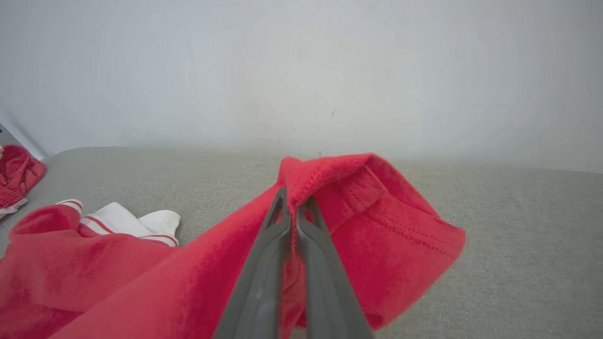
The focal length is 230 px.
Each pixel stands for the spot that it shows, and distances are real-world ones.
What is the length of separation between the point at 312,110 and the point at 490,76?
0.28m

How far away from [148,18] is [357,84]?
380 millimetres

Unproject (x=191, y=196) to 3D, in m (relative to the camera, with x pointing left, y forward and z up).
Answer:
(0.134, 0.283, -0.035)

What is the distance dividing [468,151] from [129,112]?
73.4 centimetres

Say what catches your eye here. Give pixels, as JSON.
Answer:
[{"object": "red garment", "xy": [377, 226]}]

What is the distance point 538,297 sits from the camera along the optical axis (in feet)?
0.53

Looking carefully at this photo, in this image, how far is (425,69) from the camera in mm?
344

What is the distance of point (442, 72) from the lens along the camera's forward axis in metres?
0.34

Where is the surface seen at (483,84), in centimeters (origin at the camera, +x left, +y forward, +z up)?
(-27.3, 33.6, 12.5)

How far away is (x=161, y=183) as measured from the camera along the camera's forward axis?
31.1 cm

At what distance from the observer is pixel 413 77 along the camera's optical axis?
0.35 m

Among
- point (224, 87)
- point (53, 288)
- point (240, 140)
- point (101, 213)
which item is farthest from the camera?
point (240, 140)

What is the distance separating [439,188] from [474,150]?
212 mm

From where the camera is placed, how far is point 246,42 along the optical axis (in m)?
0.38

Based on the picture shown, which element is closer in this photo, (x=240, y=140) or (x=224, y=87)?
(x=224, y=87)

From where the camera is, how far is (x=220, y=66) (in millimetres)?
417

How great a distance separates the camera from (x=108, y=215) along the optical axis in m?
0.24

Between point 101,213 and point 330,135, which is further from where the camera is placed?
point 330,135
